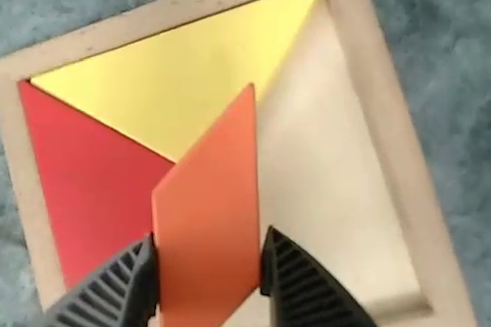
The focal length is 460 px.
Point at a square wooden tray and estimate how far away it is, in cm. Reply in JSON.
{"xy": [189, 5], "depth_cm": 15.5}
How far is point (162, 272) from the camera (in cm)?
12.0
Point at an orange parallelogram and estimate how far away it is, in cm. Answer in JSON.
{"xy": [204, 231], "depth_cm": 11.8}
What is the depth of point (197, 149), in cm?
11.5
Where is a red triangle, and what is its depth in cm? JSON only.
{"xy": [92, 191], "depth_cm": 15.1}
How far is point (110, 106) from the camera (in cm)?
15.2
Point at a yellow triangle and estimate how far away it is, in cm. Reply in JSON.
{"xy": [158, 89], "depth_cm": 15.1}
